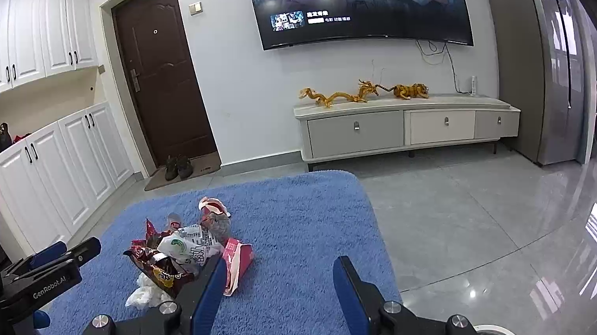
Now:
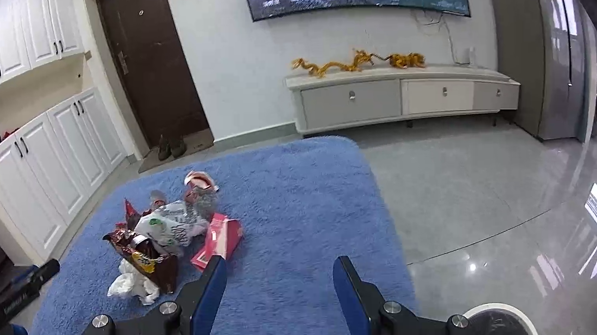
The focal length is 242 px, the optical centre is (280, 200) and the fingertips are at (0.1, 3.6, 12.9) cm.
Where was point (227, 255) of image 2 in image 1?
[239, 275]
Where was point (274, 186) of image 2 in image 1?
[282, 215]
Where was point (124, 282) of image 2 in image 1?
[143, 294]
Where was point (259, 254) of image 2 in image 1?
[268, 275]
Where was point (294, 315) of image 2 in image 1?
[298, 328]
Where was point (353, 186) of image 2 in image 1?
[354, 218]
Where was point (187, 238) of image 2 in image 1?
[203, 259]
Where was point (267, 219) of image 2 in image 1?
[275, 245]
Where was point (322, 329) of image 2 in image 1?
out of view
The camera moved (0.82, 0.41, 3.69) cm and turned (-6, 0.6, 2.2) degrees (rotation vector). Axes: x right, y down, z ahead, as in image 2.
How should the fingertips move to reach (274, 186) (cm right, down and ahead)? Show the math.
Match in image 1: (282, 215)
Lens distortion: small
With the camera's turn undone = (282, 215) rotated by (6, -0.6, -2.2) degrees = (280, 190)
Disparity in x = 280 - 274 = 6 px, too small to triangulate
Depth ≈ 35.0 cm
Right of the camera = (x - centre x) * depth / focal length = (274 - 280) * 35.0 / 242 = -0.9 cm
Down from the camera = (y - centre y) * depth / focal length = (186 - 200) * 35.0 / 242 = -2.0 cm
From the fingertips = (right, down, depth) - fingertips = (-0.9, -2.0, 35.0) - (0.1, 3.6, 12.9) = (-1.0, -5.6, 22.1) cm
Between the fingers? no
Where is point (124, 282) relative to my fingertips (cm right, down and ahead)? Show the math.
Match in image 1: (143, 294)
Lens distortion: too large to triangulate
Depth ≈ 22.0 cm
Right of the camera ≈ -17.6 cm
Down from the camera ≈ 9.3 cm
From the fingertips = (right, down, depth) - fingertips = (-17.6, 9.3, 22.0) - (0.1, 3.6, 12.9) = (-17.7, 5.7, 9.1) cm
Between the fingers? no
